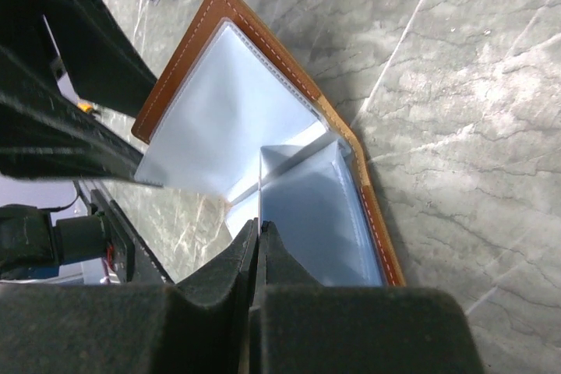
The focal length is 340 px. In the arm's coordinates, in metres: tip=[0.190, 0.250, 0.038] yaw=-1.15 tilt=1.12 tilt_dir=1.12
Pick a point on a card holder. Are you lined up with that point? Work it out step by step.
Card holder: at (250, 139)
Where the gripper would land, going straight down: (309, 219)
Error right in the picture ≈ -0.018 m
Error up in the picture ≈ 0.039 m
Picture right, in the arm's axes = (cos(yaw), sin(yaw)) = (cos(-1.15), sin(-1.15)) = (0.408, -0.913)
Picture up, in the arm's axes = (-sin(yaw), cos(yaw)) = (0.913, 0.408)
Move = error right × picture right + error up × picture up = -0.018 × (0.408, -0.913) + 0.039 × (0.913, 0.408) = (0.028, 0.032) m
New position = tip + move = (0.190, 0.250) + (0.028, 0.032) = (0.218, 0.282) m
Distance to move = √(0.028² + 0.032²) = 0.043 m
Lined up (within 0.02 m)? 0.043 ≥ 0.02, so no
